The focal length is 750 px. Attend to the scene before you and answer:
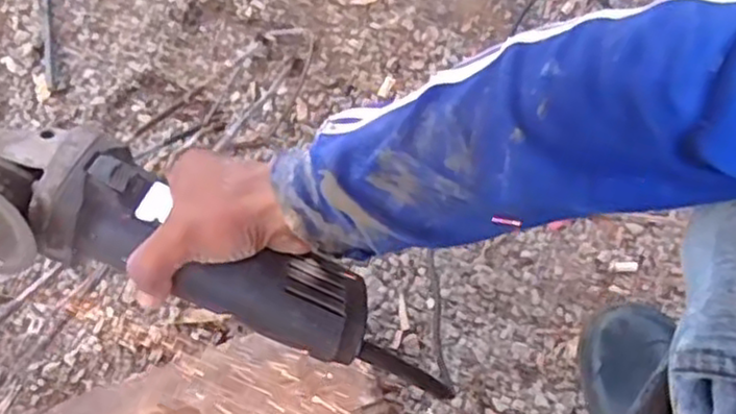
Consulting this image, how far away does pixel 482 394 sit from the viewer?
65.2 centimetres

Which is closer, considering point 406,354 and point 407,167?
point 407,167

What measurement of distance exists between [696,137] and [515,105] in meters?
0.080

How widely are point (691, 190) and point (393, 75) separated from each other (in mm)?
525

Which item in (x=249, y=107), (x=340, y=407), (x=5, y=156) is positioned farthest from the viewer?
(x=249, y=107)

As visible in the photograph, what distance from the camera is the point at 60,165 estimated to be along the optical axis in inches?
16.50

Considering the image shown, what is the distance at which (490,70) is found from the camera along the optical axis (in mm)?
363

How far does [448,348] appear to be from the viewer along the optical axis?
668 millimetres

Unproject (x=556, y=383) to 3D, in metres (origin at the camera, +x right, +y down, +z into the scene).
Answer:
(0.163, 0.154, 0.664)

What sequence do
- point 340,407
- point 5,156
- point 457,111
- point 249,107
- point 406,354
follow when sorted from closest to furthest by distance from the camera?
point 457,111 < point 5,156 < point 340,407 < point 406,354 < point 249,107

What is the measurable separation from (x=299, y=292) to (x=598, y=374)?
309 millimetres

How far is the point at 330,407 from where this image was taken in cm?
57.3

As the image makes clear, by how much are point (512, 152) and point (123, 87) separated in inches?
20.96

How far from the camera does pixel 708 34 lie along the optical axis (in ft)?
0.986

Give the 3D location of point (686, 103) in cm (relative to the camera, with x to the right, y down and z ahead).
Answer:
(12.2, -4.0, 29.7)

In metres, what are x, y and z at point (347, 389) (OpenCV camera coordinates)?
(-0.017, 0.142, 0.581)

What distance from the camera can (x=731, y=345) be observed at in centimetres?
28.7

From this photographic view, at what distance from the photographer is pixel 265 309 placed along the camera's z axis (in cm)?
44.6

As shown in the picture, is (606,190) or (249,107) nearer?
(606,190)

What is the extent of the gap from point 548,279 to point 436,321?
11.5 centimetres

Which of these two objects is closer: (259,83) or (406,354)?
(406,354)

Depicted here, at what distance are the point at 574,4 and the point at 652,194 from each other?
607 mm

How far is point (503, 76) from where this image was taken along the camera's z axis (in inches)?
14.00
